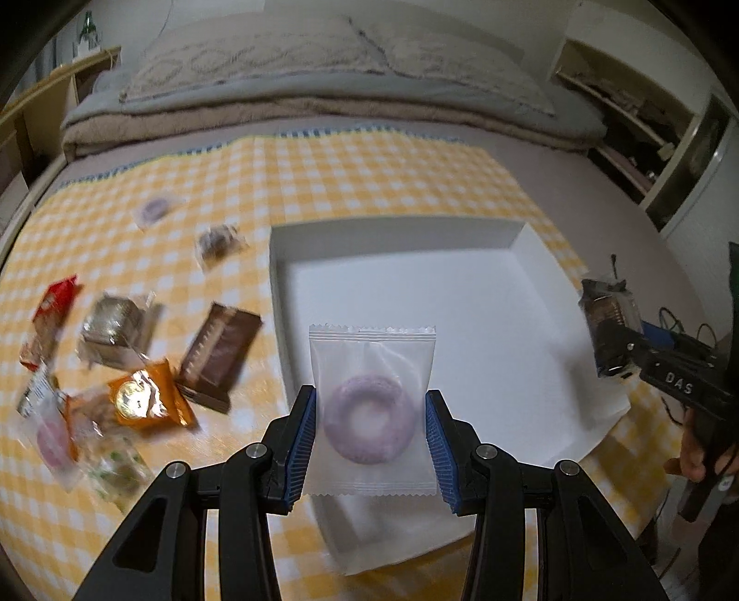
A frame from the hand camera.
direct distance the orange packet near (148, 398)–the spot at (349, 169) (centimeters) = 35.0
brown chocolate packet pixel = (217, 356)
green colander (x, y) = Green colander not found
yellow checked cloth position in the image = (370, 176)
farther one between the spot at (364, 469) and the spot at (251, 511) = spot at (364, 469)
line length the spot at (497, 390) to the spot at (559, 300) (centimeters) = 13.9
